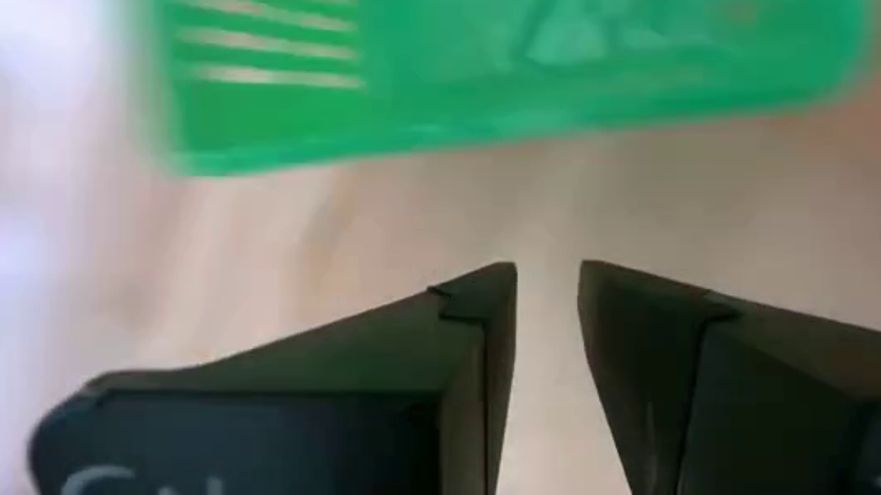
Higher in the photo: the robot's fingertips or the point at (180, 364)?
the robot's fingertips

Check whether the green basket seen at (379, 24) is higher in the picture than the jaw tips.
yes

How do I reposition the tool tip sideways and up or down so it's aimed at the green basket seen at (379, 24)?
left by 44 millimeters / up by 50 millimeters

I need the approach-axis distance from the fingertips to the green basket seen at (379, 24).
64 millimeters

